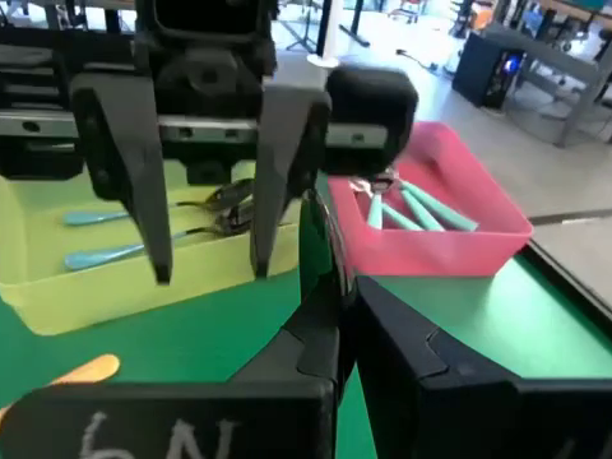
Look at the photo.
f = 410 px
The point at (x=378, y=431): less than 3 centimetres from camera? no
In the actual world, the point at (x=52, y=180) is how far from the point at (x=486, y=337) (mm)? I get 363 millimetres.
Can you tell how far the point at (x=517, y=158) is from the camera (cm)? Roughly 264.2 centimetres from the viewpoint.
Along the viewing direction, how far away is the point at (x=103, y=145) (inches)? I'd estimate 6.4 inches.
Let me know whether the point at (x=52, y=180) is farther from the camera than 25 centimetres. no
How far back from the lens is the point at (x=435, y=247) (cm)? I'd estimate 40.0 centimetres.
